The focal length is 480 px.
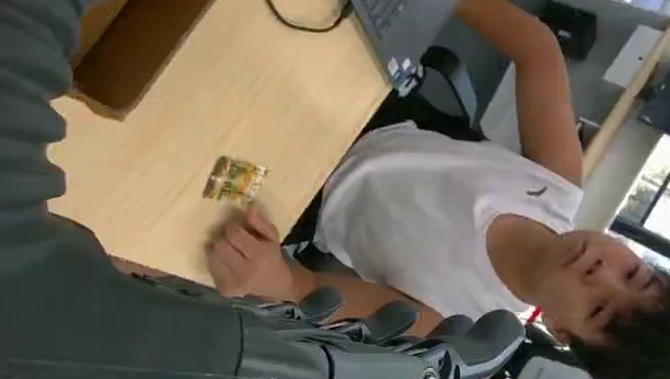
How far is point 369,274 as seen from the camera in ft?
3.114

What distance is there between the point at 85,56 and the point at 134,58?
42 mm

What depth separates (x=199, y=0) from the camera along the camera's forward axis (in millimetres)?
293

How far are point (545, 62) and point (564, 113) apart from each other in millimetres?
103

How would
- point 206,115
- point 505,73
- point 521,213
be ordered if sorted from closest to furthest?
point 206,115 < point 521,213 < point 505,73

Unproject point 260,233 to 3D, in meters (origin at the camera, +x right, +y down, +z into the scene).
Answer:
(-0.093, 0.057, 0.612)

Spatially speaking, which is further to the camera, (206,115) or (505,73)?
(505,73)

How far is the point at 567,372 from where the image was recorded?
159.2cm

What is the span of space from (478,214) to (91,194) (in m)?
0.613

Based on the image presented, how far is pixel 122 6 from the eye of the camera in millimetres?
320

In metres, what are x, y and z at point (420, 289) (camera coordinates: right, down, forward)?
(0.158, 0.184, 0.850)

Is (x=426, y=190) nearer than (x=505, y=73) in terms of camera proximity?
Yes

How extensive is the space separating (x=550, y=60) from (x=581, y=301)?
459 millimetres

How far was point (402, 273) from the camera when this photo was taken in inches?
34.44

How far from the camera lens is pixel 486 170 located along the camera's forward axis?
876 mm

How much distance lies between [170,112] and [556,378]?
5.436 ft

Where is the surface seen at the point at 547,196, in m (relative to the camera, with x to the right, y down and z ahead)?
(0.395, 0.013, 0.843)

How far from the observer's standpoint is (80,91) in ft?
0.916

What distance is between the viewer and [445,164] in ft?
2.969

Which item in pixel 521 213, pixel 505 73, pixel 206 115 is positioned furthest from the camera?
pixel 505 73

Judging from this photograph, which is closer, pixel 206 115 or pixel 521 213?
pixel 206 115

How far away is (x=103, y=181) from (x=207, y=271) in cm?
20.1

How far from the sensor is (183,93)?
47.7 centimetres
